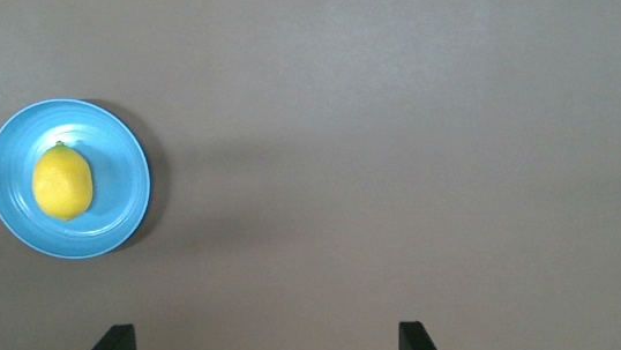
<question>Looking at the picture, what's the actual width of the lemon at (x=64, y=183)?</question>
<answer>7.6 centimeters or so.</answer>
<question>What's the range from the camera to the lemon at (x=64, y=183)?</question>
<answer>The depth is 50.4 centimeters.</answer>
